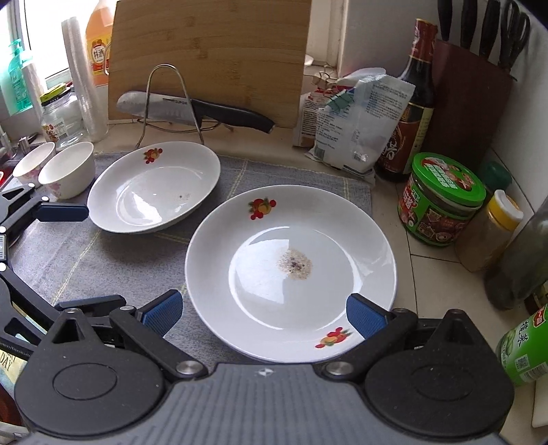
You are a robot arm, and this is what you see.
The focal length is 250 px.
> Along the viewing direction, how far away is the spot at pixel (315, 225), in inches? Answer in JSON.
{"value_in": 10.4}
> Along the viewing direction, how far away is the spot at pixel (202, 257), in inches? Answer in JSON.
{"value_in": 8.8}
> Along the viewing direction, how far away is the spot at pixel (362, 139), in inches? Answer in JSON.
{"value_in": 12.0}
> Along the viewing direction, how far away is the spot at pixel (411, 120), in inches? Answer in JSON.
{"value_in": 10.4}
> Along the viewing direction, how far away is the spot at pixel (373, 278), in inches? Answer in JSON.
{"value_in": 8.2}
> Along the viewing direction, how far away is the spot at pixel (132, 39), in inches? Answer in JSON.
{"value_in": 12.0}
